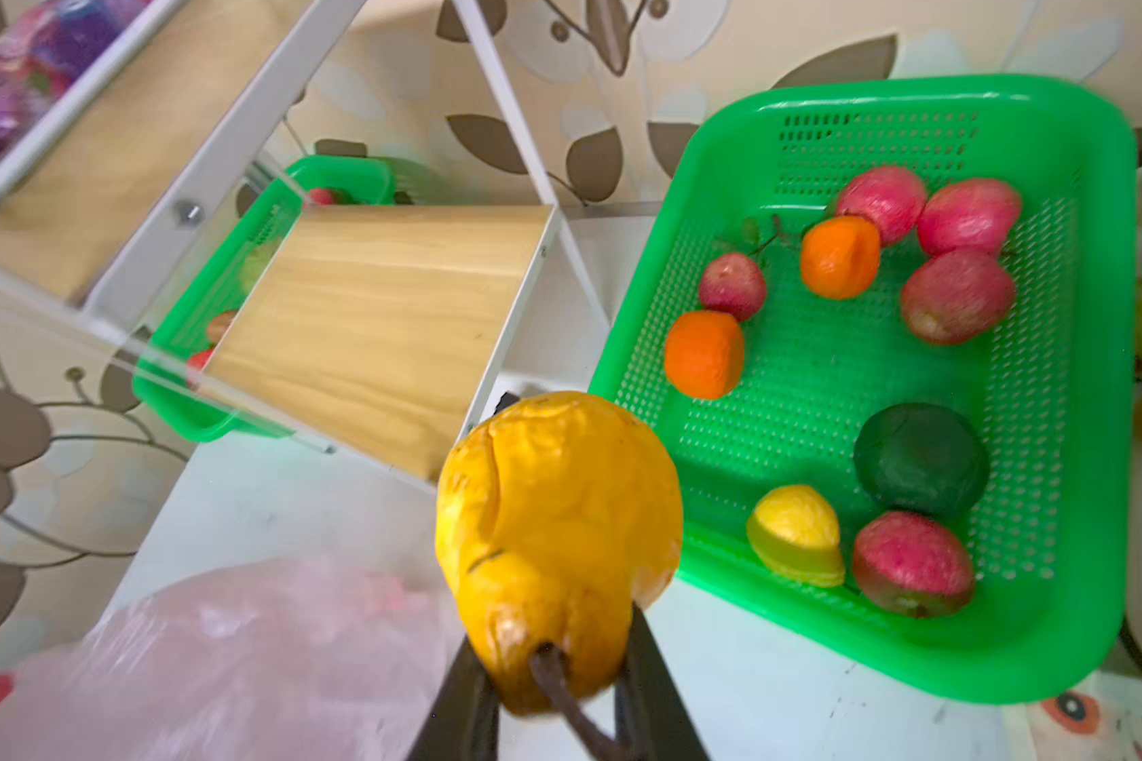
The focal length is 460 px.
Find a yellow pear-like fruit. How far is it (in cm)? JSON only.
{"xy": [558, 538], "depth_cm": 7.9}
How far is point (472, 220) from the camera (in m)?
0.354
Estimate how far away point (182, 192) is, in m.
0.130
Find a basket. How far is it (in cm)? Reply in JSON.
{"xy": [1037, 380], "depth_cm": 26.2}
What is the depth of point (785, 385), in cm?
36.8
